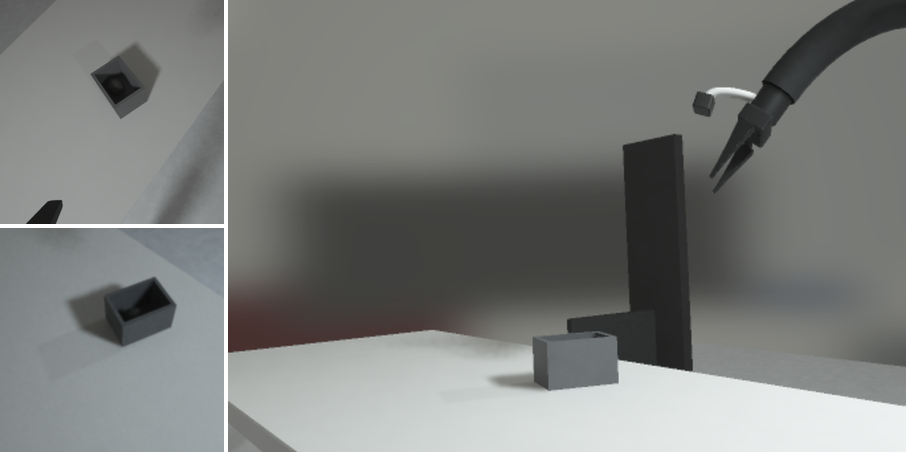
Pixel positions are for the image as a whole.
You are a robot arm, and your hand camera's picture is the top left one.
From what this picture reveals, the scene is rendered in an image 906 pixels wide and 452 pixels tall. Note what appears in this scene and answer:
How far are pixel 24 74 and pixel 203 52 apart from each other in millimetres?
474

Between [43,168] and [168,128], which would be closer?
[168,128]

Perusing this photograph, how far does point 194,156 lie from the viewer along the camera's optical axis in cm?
105.6

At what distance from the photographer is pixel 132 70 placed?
0.436m

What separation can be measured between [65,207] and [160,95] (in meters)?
0.307

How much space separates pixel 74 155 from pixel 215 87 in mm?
343

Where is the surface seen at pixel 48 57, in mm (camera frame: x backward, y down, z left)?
(-515, -155, 178)

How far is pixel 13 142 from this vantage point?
444mm

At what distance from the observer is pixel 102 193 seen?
0.355 m

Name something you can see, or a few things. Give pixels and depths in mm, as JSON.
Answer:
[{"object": "bin", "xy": [130, 83], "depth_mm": 420}]

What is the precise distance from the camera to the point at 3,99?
1.638ft

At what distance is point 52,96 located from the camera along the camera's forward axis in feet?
1.524

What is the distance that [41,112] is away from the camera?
455mm

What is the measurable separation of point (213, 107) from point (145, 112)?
3.100 feet

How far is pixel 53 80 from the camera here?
481mm

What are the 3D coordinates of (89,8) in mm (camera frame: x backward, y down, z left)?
(-545, -314, 67)
